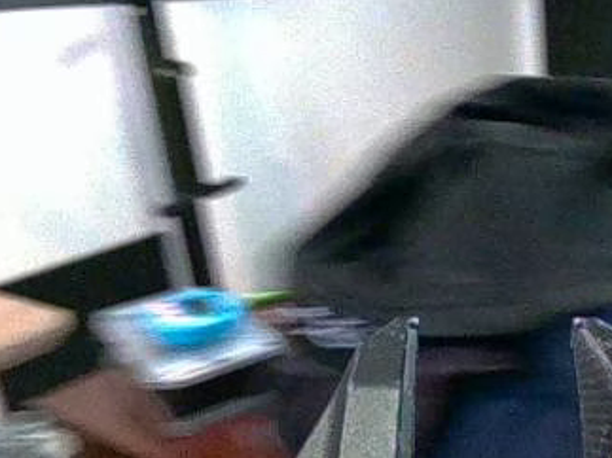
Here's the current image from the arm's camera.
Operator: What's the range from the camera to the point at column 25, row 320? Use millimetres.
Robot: 735 millimetres
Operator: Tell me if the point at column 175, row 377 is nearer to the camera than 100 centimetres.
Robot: yes
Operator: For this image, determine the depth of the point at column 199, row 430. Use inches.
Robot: 19.9 inches
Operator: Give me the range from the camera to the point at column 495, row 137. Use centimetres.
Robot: 25.4 centimetres
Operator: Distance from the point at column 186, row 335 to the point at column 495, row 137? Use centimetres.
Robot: 31.6 centimetres
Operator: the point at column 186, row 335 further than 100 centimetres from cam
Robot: no
